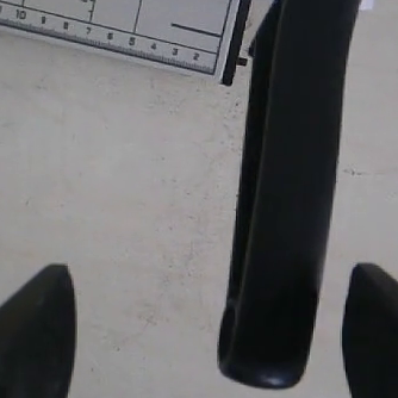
Query: How far left/right must the TCP travel to sit in line with the cutter blade at (294, 163)?
Result: The horizontal offset in the image from the tool tip to the cutter blade at (294, 163) is 1.9 centimetres right.
Query: vertical gripper-frame offset to the cutter blade at (294, 163)?
Result: To line the gripper up with the cutter blade at (294, 163) in its own frame, it must move 2.2 centimetres up.
Query: Where along the depth axis is the cutter blade at (294, 163), counting from the camera?
Result: Relative to the camera, the cutter blade at (294, 163) sits at a depth of 13.4 centimetres.
